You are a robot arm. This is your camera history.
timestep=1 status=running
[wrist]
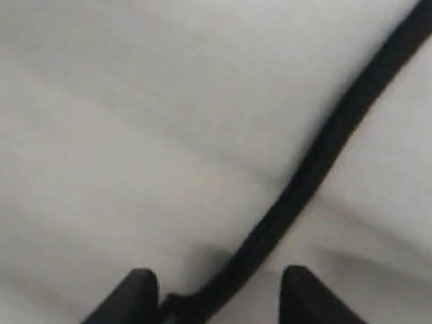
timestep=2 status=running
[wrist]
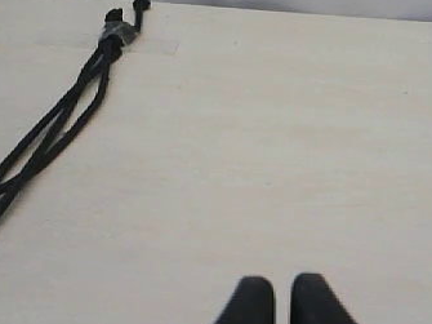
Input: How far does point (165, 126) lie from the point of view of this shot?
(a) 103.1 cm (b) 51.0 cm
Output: (b)
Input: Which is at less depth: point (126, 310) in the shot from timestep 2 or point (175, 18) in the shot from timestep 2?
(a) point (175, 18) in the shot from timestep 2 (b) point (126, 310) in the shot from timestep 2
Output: (b)
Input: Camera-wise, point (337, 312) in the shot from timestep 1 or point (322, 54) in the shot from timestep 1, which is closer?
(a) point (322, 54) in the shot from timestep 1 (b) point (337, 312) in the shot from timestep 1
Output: (b)
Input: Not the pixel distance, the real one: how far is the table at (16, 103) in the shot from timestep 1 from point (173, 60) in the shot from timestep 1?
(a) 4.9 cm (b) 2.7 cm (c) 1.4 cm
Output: (a)
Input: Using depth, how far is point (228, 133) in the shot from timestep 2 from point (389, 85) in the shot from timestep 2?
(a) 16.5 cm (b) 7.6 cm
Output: (a)
